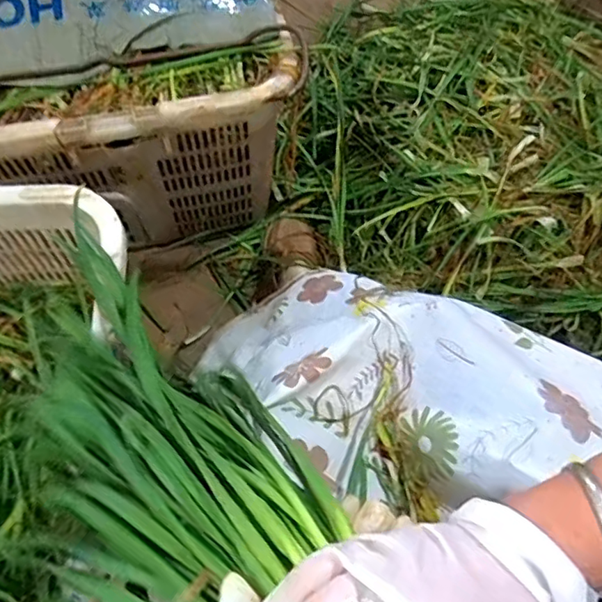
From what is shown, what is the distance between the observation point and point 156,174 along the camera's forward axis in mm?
767

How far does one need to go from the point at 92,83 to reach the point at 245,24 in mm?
209

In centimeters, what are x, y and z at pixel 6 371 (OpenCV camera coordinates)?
(-36.6, 8.4, 70.8)

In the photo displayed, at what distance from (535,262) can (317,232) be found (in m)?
0.357

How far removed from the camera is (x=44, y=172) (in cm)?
71.4

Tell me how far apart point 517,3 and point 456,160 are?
61.5 cm

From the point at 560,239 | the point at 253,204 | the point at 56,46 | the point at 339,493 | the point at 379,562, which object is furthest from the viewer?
the point at 253,204

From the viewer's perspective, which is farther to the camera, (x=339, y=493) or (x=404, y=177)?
(x=404, y=177)

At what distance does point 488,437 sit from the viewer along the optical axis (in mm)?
463

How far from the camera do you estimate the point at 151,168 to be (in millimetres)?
752

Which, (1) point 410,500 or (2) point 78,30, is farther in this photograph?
(2) point 78,30

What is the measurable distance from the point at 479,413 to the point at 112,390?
310 mm

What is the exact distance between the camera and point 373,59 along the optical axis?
3.363 ft

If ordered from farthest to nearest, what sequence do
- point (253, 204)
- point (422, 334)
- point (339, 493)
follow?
point (253, 204)
point (422, 334)
point (339, 493)

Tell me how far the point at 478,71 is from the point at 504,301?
15.69 inches

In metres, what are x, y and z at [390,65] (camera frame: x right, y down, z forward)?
(0.166, -0.435, 0.992)

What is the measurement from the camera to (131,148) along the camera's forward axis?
703mm

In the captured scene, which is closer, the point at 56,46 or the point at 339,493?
the point at 339,493

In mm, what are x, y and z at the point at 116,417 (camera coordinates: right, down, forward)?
(-137, 85, 427)

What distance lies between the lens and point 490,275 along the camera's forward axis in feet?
2.716

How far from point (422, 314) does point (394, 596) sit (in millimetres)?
336

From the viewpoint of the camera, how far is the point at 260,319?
786 mm

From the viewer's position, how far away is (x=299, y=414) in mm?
516
